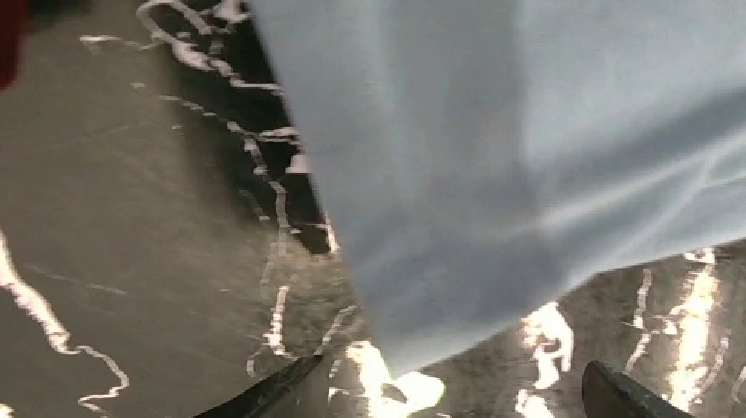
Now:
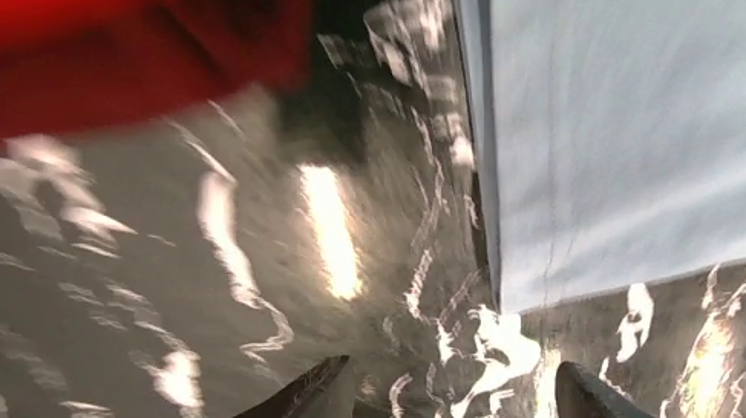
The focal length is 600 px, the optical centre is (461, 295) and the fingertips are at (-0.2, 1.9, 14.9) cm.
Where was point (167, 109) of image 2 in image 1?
out of view
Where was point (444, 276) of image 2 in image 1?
[310, 313]
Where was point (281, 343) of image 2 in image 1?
[124, 393]
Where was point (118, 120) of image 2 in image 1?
out of view
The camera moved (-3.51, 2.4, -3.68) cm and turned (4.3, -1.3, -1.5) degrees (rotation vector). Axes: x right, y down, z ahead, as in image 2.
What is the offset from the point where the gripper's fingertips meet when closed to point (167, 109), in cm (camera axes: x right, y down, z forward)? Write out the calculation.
In image 1: out of view, so can't triangulate
Depth ~ 13.3 cm
Right of the camera = (x - centre x) * depth / focal length = (167 - 461) * 13.3 / 600 = -6.5 cm
Down from the camera = (y - centre y) * depth / focal length = (109 - 295) * 13.3 / 600 = -4.1 cm
From the fingertips = (right, down, depth) - fingertips = (-6.5, -4.1, 13.3) - (-0.2, 1.9, 14.9) = (-6.3, -6.0, -1.6) cm
If I closed now, would that point be between the fingertips? no
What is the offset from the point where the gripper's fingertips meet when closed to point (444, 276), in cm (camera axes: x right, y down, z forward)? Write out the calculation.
In image 1: (310, 313)
Lens distortion: small
With the camera's turn undone = (310, 313) rotated by (-4.3, 1.3, 1.5) degrees = (323, 354)
Parallax in x = 323 - 444 = -121 px
Pixels from centre = 323 - 461 = -138 px
Depth = (focal length * move right - pixels from centre * move ahead) / parallax = (600 * (-3.51) - (-138) * (-3.68)) / (-121) = (-2106 - 507.84) / (-121) = -2613.84 / (-121) = 21.6 cm
Right of the camera = (x - centre x) * depth / focal length = (444 - 461) * 21.6 / 600 = -0.6 cm
Down from the camera = (y - centre y) * depth / focal length = (276 - 295) * 21.6 / 600 = -0.7 cm
From the fingertips = (right, down, depth) - fingertips = (-0.6, -0.7, 21.6) - (-0.2, 1.9, 14.9) = (-0.4, -2.6, 6.7) cm
If I closed now, would that point be between the fingertips? no
